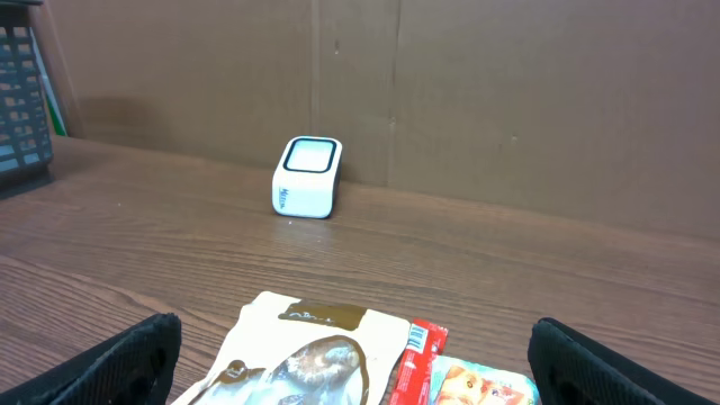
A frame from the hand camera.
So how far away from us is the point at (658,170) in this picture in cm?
49.7 centimeters

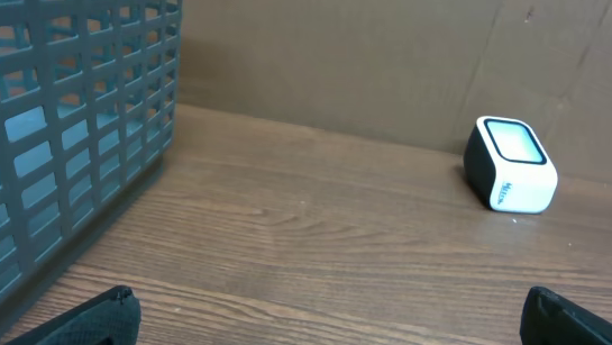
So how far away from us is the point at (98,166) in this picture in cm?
29.1 centimeters

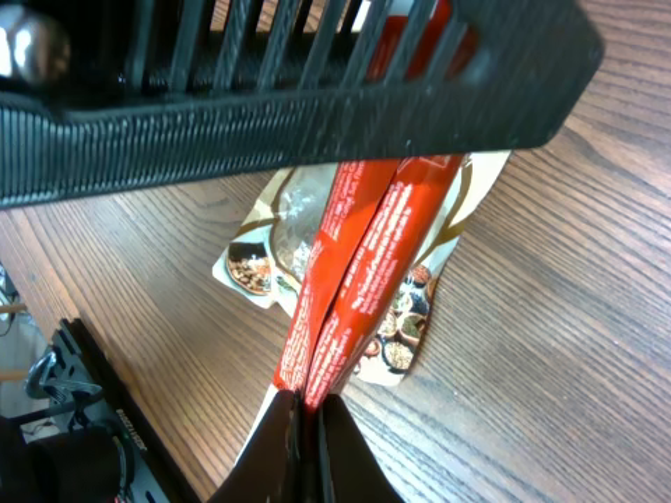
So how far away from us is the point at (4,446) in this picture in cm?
28.0 centimeters

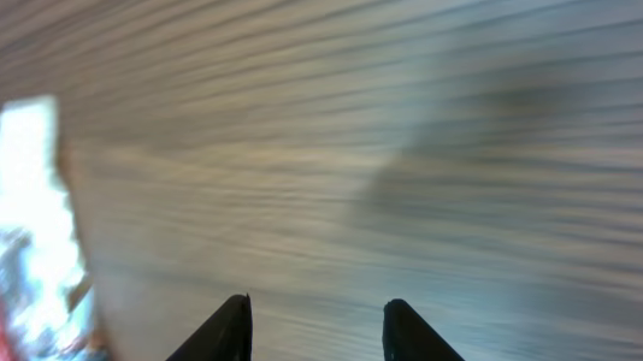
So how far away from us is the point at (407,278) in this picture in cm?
16.8 centimeters

